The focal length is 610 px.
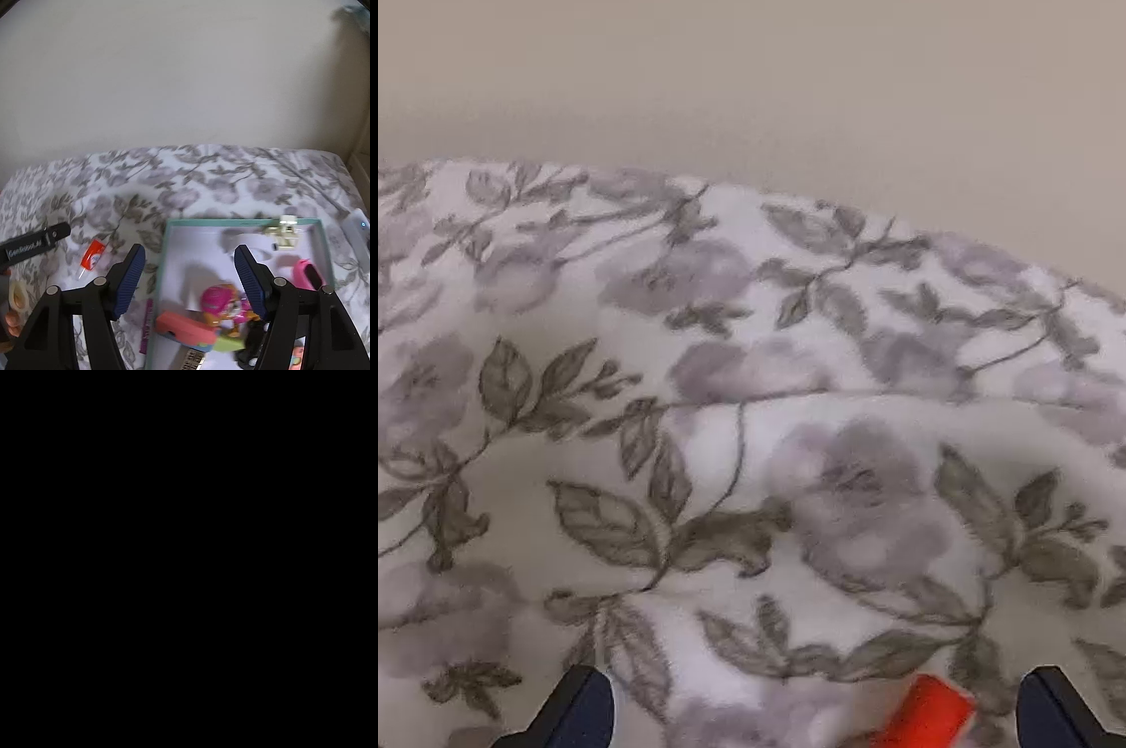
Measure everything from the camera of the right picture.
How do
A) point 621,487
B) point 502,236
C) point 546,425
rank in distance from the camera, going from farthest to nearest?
point 502,236
point 546,425
point 621,487

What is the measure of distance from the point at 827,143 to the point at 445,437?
10.02 inches

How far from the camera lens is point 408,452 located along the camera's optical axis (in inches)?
9.41

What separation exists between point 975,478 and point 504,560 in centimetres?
18.6

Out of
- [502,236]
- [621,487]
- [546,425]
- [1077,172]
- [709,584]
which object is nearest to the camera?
[709,584]

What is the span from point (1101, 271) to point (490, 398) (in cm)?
33.9

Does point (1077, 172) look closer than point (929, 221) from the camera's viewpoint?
Yes

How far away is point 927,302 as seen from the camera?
299 mm

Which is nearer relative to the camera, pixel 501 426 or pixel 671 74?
pixel 501 426

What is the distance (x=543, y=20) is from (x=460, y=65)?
0.077m

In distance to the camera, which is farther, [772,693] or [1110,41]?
[1110,41]

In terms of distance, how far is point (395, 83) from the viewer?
379 mm

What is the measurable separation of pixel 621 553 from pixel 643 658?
0.039 metres

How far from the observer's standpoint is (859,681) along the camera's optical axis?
181 millimetres

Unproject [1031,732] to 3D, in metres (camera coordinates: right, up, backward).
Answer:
(0.053, -0.066, -0.092)

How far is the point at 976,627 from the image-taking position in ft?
0.631

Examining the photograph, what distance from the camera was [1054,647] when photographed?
0.611ft

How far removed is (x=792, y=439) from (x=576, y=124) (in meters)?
0.272

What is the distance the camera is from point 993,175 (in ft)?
1.041

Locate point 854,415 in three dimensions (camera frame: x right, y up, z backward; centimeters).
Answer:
(4.2, -1.6, -24.7)

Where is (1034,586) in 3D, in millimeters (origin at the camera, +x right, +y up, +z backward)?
(106, -77, -201)

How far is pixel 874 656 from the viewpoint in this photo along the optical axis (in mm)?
186

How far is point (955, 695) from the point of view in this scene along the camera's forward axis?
15.7cm
